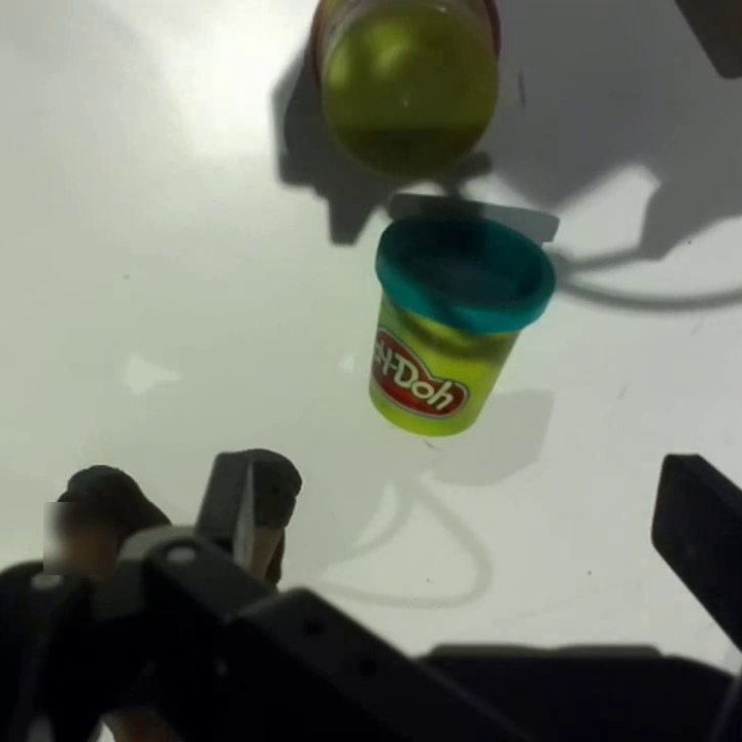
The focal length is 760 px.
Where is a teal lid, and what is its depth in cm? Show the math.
Position in the image: (464, 271)
Edges: (380, 243), (548, 299)
Size in pixels = √((548 - 380)² + (299 - 243)²) = 177 px
Actual size ≈ 5.1 cm
Distance = focal length × actual size / size in pixels = 760 × 5.1 / 177 = 21.9 cm
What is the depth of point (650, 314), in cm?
25.4
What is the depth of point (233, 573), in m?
0.111
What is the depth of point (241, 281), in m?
0.257
